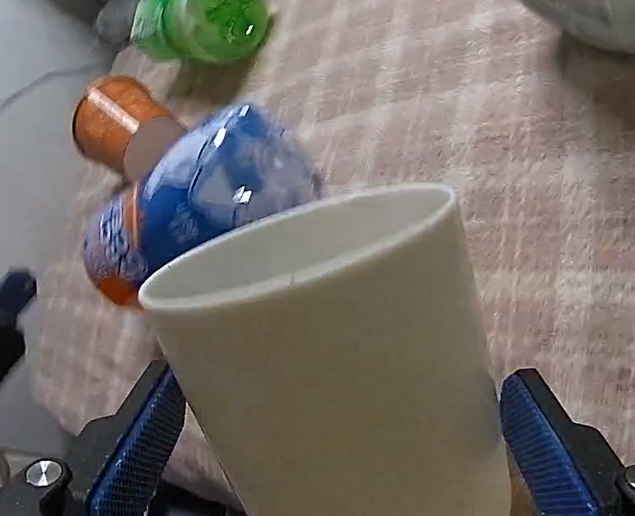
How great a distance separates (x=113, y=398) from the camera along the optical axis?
31.4 cm

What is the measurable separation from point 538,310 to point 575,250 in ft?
0.07

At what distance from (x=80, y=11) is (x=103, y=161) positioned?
1.318 ft

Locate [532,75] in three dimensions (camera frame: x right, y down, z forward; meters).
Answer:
(0.079, -0.067, 0.168)

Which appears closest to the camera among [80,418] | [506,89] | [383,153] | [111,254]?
[506,89]

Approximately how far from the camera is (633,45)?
13.0 centimetres

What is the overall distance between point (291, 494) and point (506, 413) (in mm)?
53

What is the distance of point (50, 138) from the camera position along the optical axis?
1.862 ft

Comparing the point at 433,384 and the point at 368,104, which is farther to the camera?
the point at 368,104

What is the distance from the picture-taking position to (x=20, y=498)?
0.07 metres

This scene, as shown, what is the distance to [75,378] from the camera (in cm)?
36.9

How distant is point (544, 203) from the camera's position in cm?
15.2

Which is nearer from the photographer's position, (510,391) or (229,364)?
(229,364)

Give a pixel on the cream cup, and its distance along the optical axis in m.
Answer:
(337, 420), 0.086 m

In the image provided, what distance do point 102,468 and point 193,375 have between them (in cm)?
2.5

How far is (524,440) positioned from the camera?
3.86 inches

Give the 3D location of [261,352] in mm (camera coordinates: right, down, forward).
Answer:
(-9, 16, 83)

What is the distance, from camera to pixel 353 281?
80 mm
